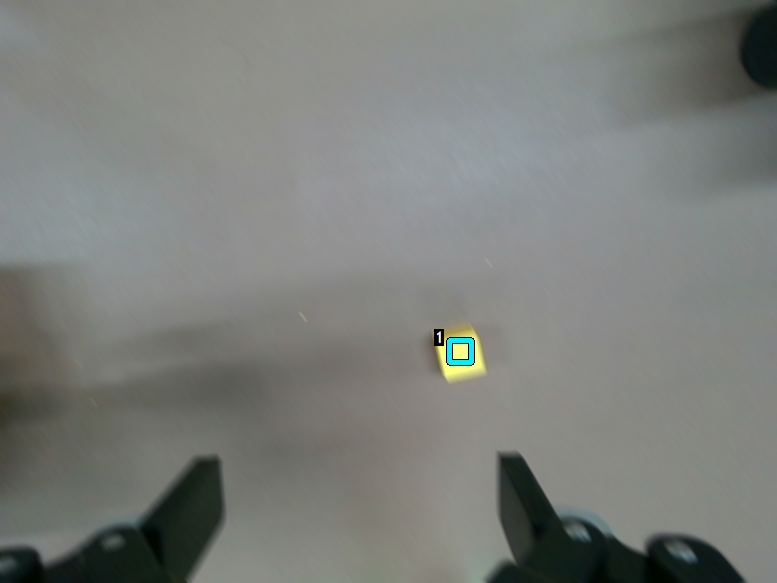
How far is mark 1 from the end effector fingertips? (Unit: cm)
Approximately 40.4 centimeters
